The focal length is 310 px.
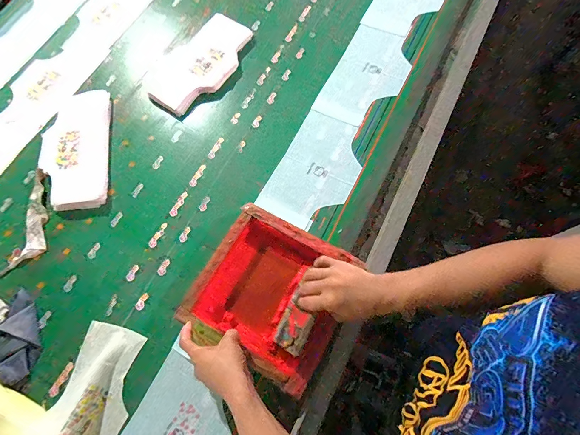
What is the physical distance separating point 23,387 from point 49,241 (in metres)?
0.27

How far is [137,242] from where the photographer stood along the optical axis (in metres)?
0.64

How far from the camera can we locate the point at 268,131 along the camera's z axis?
70.6cm

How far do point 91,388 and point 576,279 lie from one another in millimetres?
718

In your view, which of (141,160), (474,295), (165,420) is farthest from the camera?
(141,160)

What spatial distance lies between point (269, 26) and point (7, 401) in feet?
3.11

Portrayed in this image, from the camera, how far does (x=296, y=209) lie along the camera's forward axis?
0.64m

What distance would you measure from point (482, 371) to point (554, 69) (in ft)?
2.90

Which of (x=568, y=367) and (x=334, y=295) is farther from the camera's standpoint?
(x=334, y=295)

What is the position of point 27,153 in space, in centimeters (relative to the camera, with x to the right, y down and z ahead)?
(-60.8, -14.7, 71.3)

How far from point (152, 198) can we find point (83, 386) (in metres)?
0.37

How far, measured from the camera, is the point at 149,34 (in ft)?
2.68

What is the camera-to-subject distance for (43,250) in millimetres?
638

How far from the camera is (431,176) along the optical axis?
40.38 inches

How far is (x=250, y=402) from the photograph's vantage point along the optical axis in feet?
1.34

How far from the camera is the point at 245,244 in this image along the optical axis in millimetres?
599

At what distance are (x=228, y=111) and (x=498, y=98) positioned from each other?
0.79m

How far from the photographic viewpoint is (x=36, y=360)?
1.839ft

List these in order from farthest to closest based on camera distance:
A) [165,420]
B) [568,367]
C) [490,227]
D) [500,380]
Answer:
[490,227], [165,420], [500,380], [568,367]

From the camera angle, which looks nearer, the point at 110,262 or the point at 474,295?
the point at 474,295

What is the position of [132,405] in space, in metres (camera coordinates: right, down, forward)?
(-0.275, 0.328, 0.537)

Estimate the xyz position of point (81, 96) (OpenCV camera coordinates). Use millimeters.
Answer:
(-495, -288, 734)
